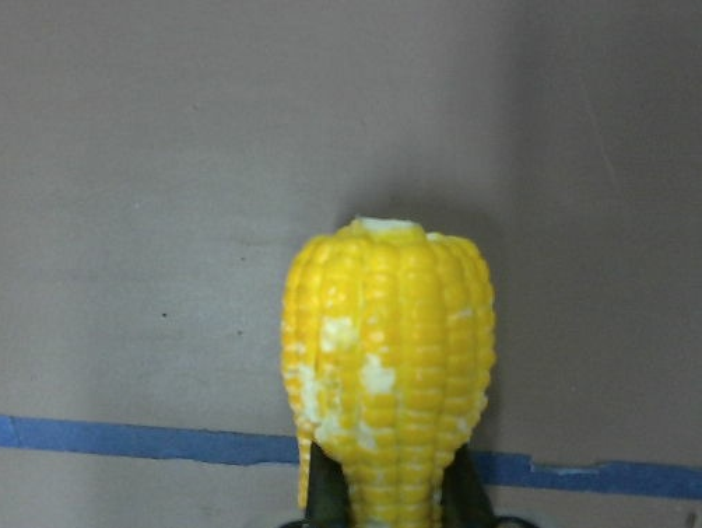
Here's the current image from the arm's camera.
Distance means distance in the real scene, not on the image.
A straight line from pixel column 284, row 356 to pixel column 456, row 69 would be 93 mm long.
Pixel column 231, row 206 sits 189 mm from the camera.
Looking through the camera, pixel column 196, row 441 is about 197 mm away.
